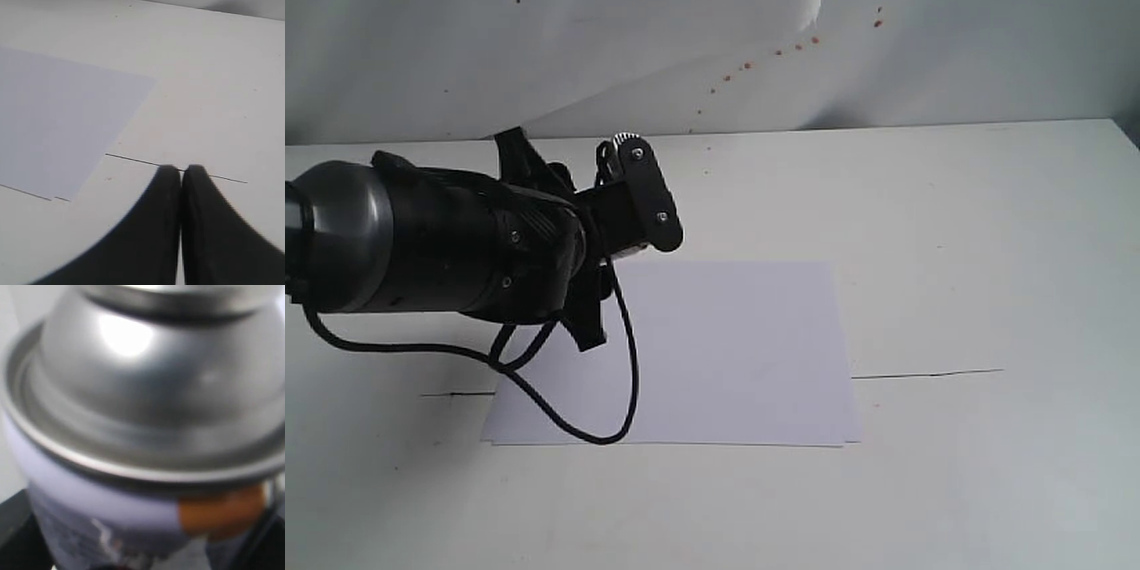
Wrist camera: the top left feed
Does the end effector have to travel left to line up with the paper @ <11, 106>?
Yes.

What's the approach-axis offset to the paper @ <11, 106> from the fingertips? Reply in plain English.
The paper @ <11, 106>: 31.8 cm.

